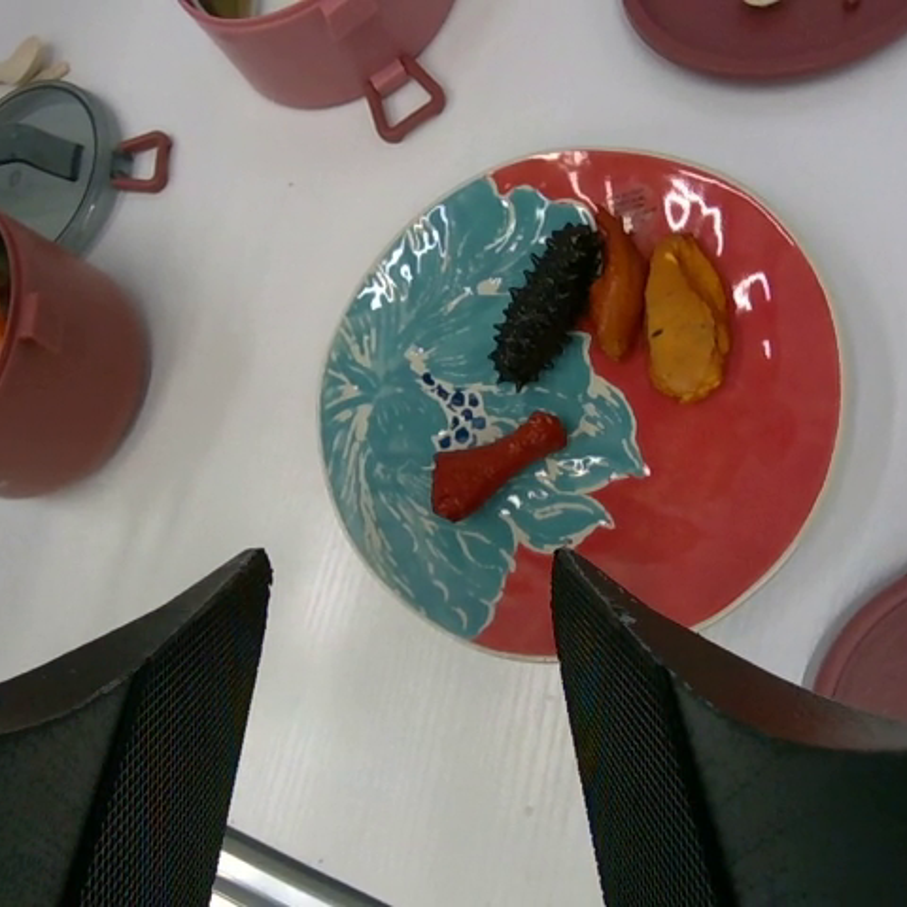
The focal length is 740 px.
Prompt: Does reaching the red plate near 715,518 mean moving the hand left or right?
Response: right

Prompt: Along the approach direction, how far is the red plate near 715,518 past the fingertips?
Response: 3.2 inches

